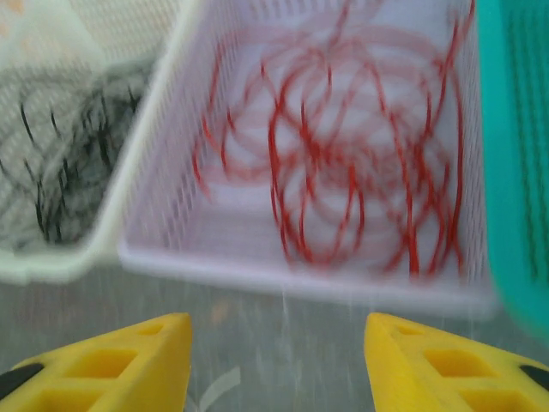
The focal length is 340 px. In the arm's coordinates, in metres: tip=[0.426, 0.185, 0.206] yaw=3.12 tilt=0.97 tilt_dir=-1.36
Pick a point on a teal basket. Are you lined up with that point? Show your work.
Teal basket: pixel (506, 171)
Where the gripper would land if lowered vertically: (356, 357)
Offset right in the image ~ 0.094 m
Offset up in the image ~ 0.079 m
Image right, in the arm's axes = (cos(yaw), sin(yaw)) = (cos(3.12), sin(3.12)) = (-1.000, 0.022)
Image up, in the arm's axes = (-sin(yaw), cos(yaw)) = (-0.022, -1.000)
Move = offset right * image right + offset up * image up = 0.094 * (-1.000, 0.022) + 0.079 * (-0.022, -1.000) = (-0.096, -0.077) m
Target = tip + move = (0.426, 0.185) + (-0.096, -0.077) = (0.330, 0.108) m
Length of the move = sqrt((-0.096)**2 + (-0.077)**2) = 0.123 m
Lined up (within 0.02 m)? 0.123 >= 0.02, so no
